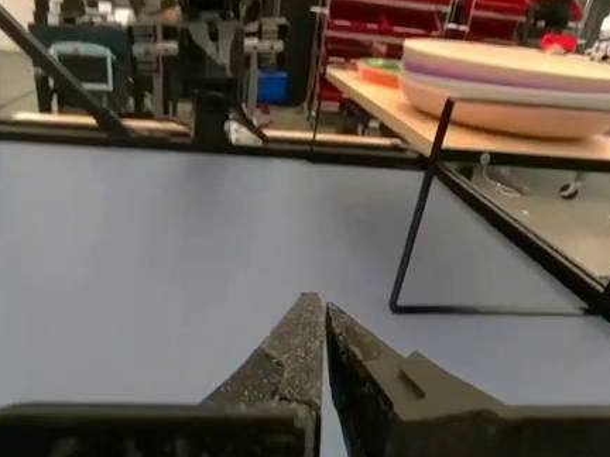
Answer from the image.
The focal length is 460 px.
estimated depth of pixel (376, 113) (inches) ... 18
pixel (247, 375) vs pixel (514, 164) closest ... pixel (247, 375)
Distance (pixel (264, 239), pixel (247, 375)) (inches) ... 16
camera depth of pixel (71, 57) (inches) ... 88
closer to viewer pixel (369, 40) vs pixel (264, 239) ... pixel (264, 239)
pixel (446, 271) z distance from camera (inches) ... 18
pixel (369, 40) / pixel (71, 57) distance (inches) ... 102
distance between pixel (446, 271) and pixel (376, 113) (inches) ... 7
